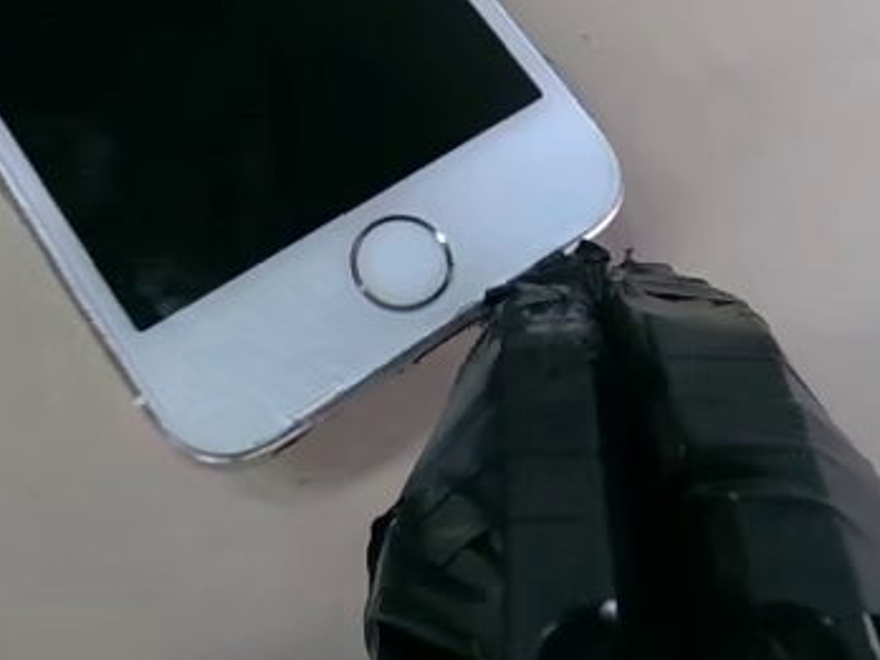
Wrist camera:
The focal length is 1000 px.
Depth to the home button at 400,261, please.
4.2in
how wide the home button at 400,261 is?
0.4in
